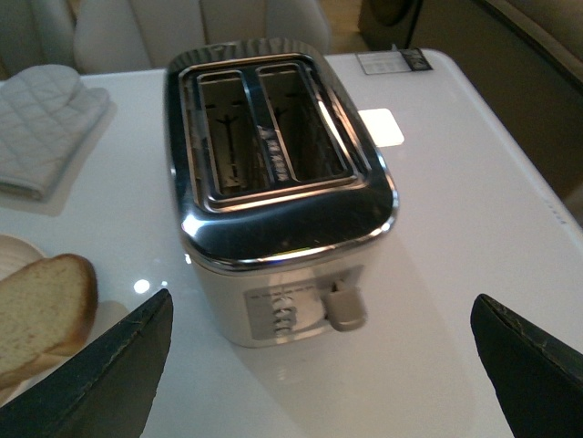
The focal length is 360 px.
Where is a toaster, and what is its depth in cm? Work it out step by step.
Location: (286, 198)
Edges: (177, 207), (387, 168)
Size in the image = sqrt((387 - 177)**2 + (207 - 168)**2) = 214 px
Real size ~ 14.5 cm
Distance = focal length * real size / size in the image = 360 * 14.5 / 214 = 24.4 cm
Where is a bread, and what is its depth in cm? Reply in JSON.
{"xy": [49, 297], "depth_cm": 32.8}
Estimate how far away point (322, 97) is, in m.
0.313
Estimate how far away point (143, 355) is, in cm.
8.2
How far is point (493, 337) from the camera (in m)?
0.090
